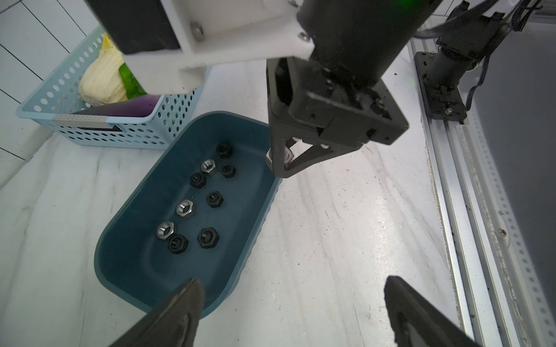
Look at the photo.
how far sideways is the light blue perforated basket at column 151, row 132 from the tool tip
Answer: It comes to 20.2 cm to the left.
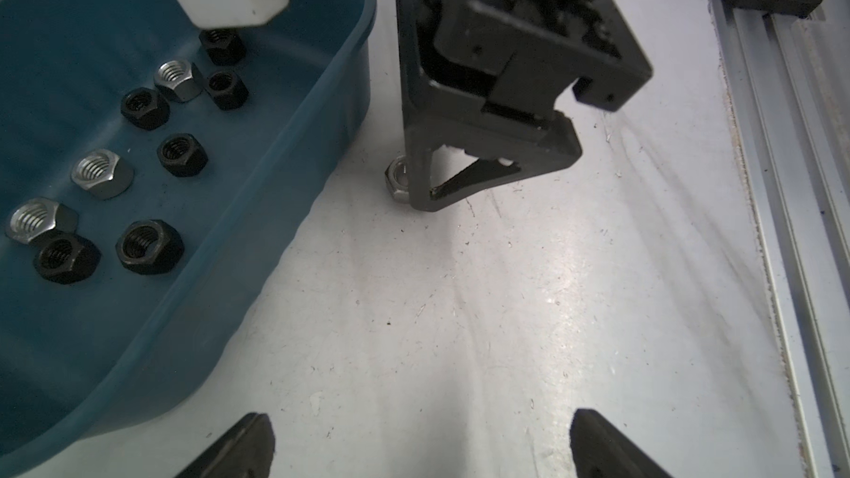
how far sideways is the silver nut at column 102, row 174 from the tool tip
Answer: It comes to 16.4 cm to the left.
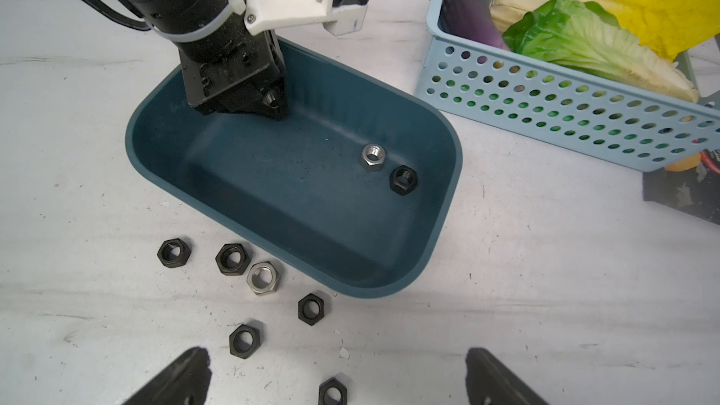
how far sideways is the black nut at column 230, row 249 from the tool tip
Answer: It comes to 9.3 cm to the left.
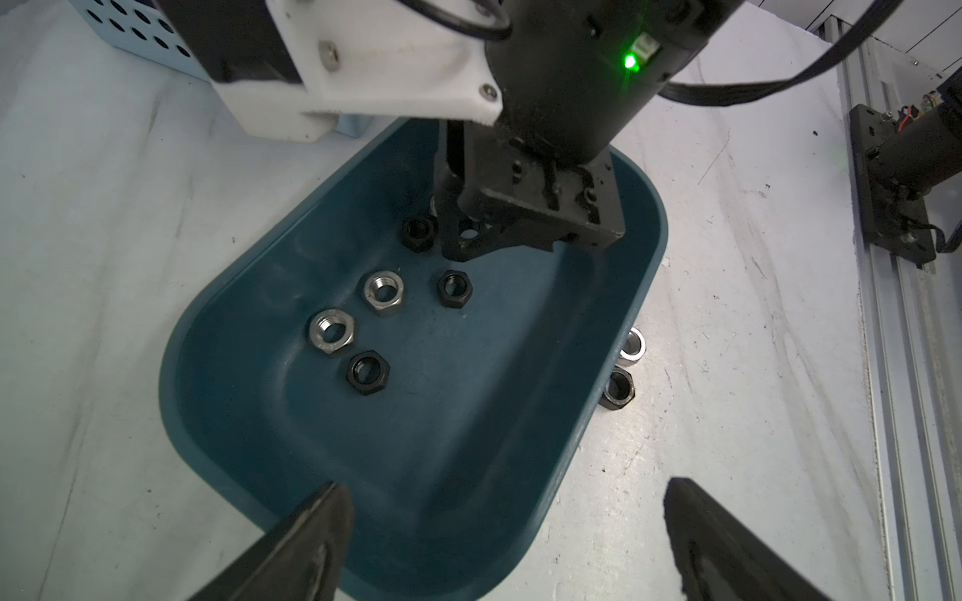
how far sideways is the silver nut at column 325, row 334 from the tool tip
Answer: It comes to 9.6 cm to the left.
